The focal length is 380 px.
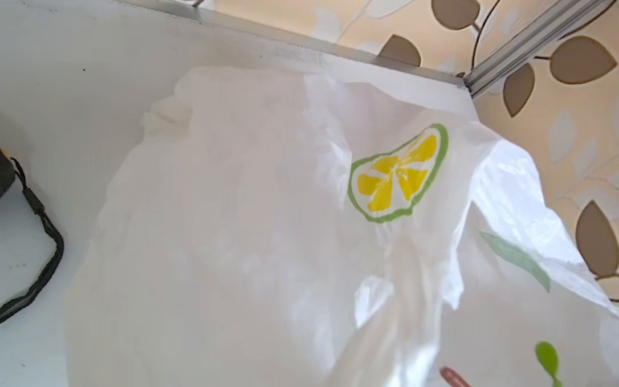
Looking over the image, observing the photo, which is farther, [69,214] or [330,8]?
[330,8]

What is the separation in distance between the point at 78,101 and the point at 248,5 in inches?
8.73

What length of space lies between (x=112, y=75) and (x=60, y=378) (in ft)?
0.749

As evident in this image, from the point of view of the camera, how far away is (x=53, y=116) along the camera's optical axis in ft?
1.041

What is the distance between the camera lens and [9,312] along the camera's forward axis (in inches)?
10.13

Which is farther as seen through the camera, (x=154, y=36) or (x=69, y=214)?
(x=154, y=36)

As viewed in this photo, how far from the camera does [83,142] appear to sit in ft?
1.052

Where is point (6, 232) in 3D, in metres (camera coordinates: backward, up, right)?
(-0.275, -0.025, -0.200)

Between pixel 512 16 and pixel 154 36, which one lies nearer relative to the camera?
pixel 154 36

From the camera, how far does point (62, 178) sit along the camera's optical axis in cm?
30.4

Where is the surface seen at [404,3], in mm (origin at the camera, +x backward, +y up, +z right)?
(-511, 240, 131)

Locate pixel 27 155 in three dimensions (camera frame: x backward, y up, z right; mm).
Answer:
(-298, 25, -202)

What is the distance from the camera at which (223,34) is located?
434 mm

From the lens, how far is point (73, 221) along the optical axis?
0.971ft

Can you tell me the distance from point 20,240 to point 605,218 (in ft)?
2.314

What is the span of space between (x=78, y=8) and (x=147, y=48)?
5.9 cm

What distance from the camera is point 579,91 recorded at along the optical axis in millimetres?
577

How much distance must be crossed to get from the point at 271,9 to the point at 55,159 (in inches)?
11.39

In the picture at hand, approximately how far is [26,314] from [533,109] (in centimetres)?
72.0

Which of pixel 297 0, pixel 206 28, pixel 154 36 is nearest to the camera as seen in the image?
pixel 154 36

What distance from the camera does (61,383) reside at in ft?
0.847

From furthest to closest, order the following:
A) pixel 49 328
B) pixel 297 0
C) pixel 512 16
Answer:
1. pixel 512 16
2. pixel 297 0
3. pixel 49 328

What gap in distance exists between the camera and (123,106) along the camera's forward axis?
1.141 feet
